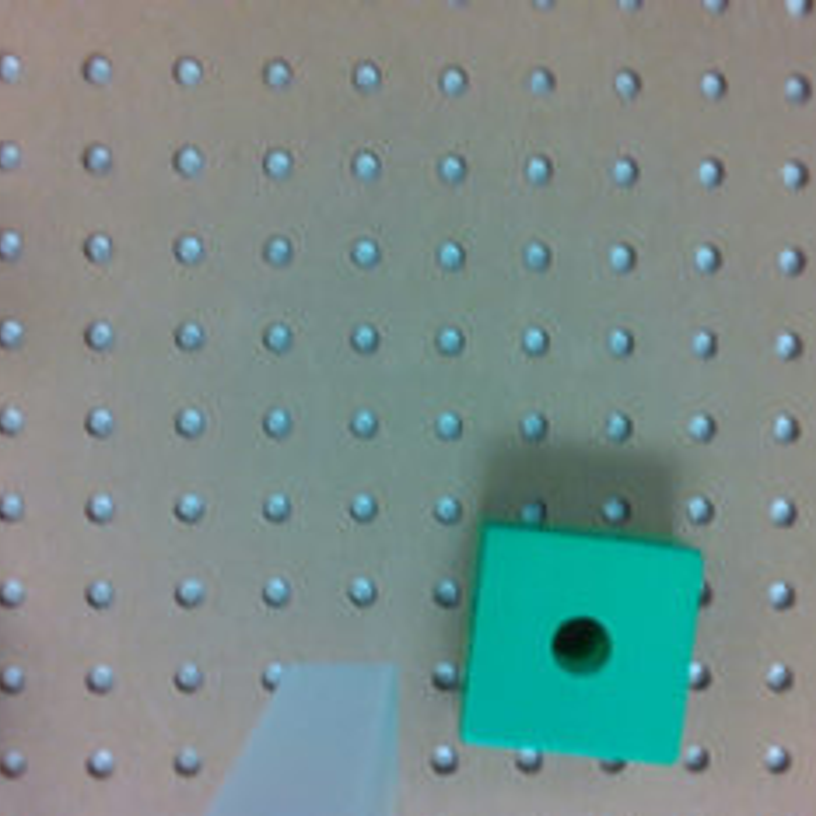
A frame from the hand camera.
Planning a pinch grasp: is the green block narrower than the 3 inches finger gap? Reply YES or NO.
YES

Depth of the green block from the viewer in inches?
Its depth is about 11.4 inches.

